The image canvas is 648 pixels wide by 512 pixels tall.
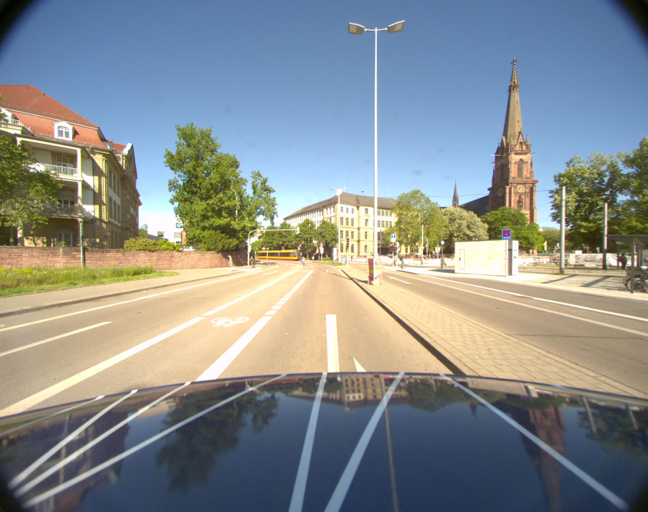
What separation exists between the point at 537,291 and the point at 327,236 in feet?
189

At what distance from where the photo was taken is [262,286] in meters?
13.3

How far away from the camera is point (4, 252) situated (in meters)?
17.4

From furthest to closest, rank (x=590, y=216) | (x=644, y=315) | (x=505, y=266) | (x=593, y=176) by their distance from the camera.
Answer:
(x=593, y=176) > (x=590, y=216) > (x=505, y=266) > (x=644, y=315)

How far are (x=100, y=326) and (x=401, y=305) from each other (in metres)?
8.19

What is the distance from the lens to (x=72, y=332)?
5494 millimetres

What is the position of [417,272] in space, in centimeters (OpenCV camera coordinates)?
(912, 135, 2260)

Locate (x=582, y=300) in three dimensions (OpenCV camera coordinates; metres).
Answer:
(9.92, 1.61, 8.78)

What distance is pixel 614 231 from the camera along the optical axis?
3942 cm

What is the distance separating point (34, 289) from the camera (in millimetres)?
10664

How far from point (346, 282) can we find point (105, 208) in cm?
3507

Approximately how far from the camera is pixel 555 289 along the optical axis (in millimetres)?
11069

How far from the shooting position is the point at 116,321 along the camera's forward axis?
21.1 feet

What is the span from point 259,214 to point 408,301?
32.4 m

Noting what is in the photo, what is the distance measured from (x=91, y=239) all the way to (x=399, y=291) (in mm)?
38570

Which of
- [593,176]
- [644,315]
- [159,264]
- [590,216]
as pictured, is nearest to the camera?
[644,315]

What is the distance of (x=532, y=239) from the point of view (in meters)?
75.3

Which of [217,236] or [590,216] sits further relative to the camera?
[590,216]

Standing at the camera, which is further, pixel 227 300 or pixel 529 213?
pixel 529 213

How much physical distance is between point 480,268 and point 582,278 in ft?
20.3

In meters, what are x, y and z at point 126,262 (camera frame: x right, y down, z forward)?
(-19.56, 0.44, 22.37)

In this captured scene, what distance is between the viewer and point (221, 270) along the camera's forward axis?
27.4 meters

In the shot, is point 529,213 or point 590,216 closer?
point 590,216
